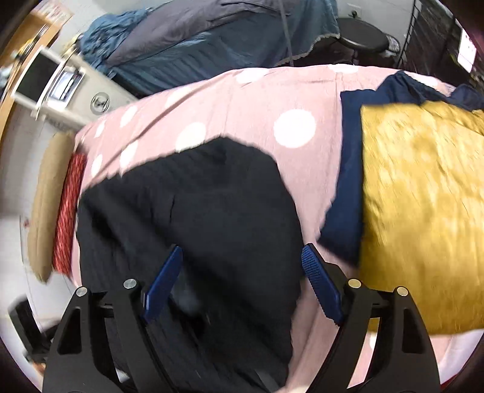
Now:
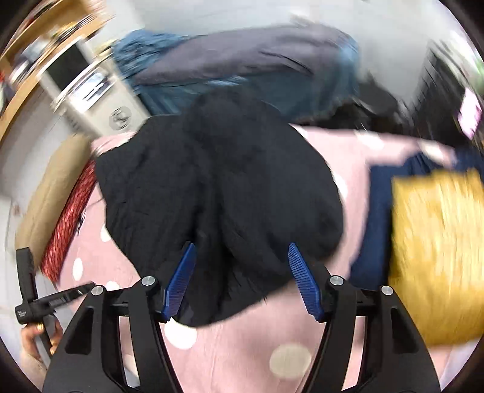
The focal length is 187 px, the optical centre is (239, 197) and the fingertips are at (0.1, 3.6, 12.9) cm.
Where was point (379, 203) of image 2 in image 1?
[352, 140]
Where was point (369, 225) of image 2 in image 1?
[339, 169]
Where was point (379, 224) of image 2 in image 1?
[352, 168]
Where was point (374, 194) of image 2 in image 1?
[345, 129]
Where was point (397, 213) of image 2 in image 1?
[367, 150]
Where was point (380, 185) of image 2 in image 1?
[352, 117]
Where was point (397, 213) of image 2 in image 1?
[368, 150]
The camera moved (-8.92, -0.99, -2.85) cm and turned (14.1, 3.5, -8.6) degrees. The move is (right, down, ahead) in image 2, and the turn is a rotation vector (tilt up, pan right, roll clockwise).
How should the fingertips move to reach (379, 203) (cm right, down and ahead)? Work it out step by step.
In image 1: (352, 140)
Lens distortion: too large to triangulate
Depth ≈ 22.6 cm
Right of the camera ≈ 21.5 cm
Down from the camera ≈ 0.9 cm
Offset = (right, down, depth) − fingertips = (21.5, 0.9, 22.6) − (0.1, 3.6, 12.9) = (21.4, -2.7, 9.7) cm
Would the fingertips close on that exact spot? no
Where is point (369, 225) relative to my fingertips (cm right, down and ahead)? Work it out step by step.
In image 1: (339, 169)
Lens distortion: too large to triangulate
Depth ≈ 22.8 cm
Right of the camera ≈ 19.4 cm
Down from the camera ≈ 4.2 cm
Offset = (right, down, depth) − fingertips = (19.4, 4.2, 22.8) − (0.1, 3.6, 12.9) = (19.3, 0.6, 9.9) cm
Would the fingertips close on that exact spot? no
